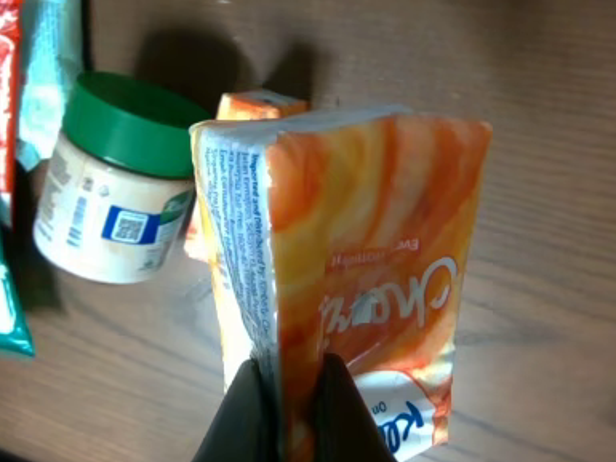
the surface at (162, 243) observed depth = 9.5 inches
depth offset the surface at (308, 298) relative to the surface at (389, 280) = -0.8 inches
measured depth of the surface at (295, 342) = 3.3 inches
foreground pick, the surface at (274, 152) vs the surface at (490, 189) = the surface at (274, 152)
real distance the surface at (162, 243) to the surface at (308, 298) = 6.8 inches
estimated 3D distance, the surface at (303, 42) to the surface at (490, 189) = 4.4 inches
